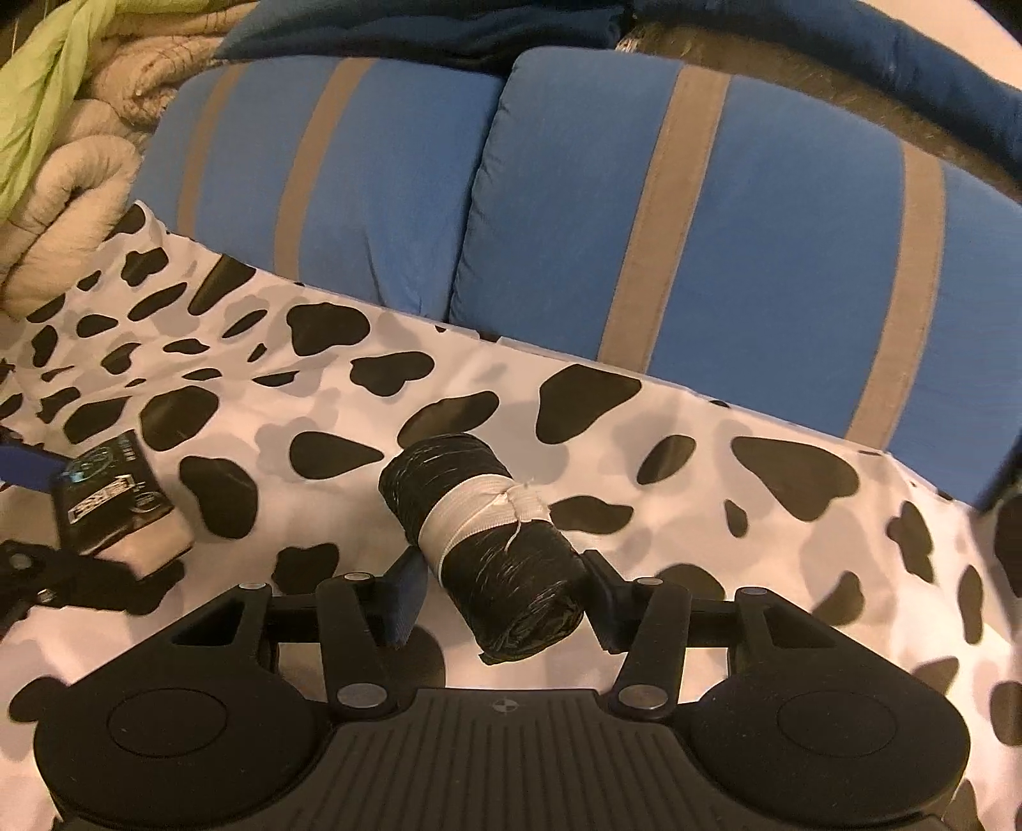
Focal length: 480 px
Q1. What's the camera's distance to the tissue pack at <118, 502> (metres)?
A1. It's about 0.12 metres away.

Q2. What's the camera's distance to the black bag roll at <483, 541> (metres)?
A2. It's about 0.12 metres away.

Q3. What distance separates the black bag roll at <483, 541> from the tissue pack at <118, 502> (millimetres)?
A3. That's roughly 126 millimetres.

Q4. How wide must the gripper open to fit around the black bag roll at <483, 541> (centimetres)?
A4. Close to 4 centimetres.

